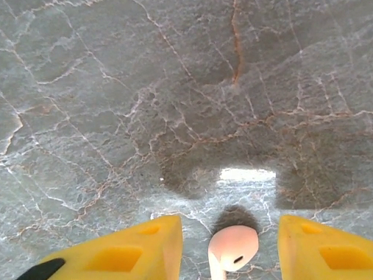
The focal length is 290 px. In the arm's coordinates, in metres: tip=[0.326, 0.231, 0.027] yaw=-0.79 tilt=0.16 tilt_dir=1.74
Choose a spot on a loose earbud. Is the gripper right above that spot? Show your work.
Loose earbud: pixel (232, 245)
Where the gripper would land: (233, 206)
Error right in the image ≈ 0.000 m
Error up in the image ≈ -0.010 m
Image right, in the arm's axes = (cos(yaw), sin(yaw)) = (cos(-0.79), sin(-0.79)) = (0.704, -0.710)
Image up, in the arm's axes = (-sin(yaw), cos(yaw)) = (0.710, 0.704)
Move = error right × image right + error up × image up = 0.000 × (0.704, -0.710) + (-0.010) × (0.710, 0.704) = (-0.007, -0.007) m
Target = tip + move = (0.326, 0.231) + (-0.007, -0.007) = (0.319, 0.224) m
Length of the move = √((-0.007)² + (-0.007)²) = 0.010 m
Lined up (within 0.02 m)? 0.010 < 0.02, so yes
